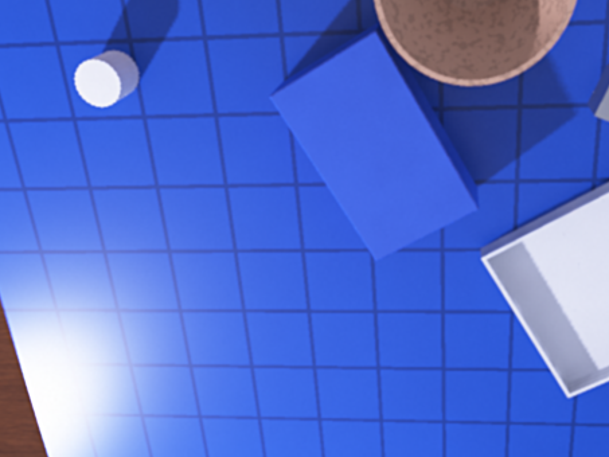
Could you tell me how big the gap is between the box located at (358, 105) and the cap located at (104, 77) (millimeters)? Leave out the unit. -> 83
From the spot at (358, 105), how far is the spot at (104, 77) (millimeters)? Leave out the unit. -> 139
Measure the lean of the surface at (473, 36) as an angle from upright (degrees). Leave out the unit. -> 34
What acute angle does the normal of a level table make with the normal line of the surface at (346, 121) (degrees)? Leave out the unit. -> 0
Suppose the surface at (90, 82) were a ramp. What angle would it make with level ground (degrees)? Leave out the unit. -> 0
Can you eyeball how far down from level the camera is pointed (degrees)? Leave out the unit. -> 65
